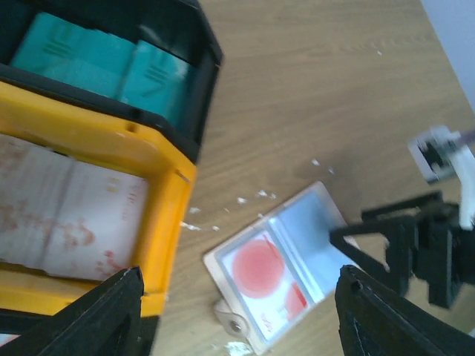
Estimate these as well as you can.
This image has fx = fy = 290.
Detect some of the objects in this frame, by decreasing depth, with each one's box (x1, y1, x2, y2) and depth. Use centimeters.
- teal box: [118, 41, 194, 127]; 27.4 cm
- teal box: [10, 13, 134, 97]; 26.2 cm
- black plastic bin: [0, 0, 223, 163]; 25.4 cm
- white box: [42, 162, 148, 280]; 23.0 cm
- white box: [0, 135, 73, 268]; 22.3 cm
- yellow plastic bin: [0, 82, 196, 317]; 20.3 cm
- black plastic bin: [0, 309, 160, 356]; 14.9 cm

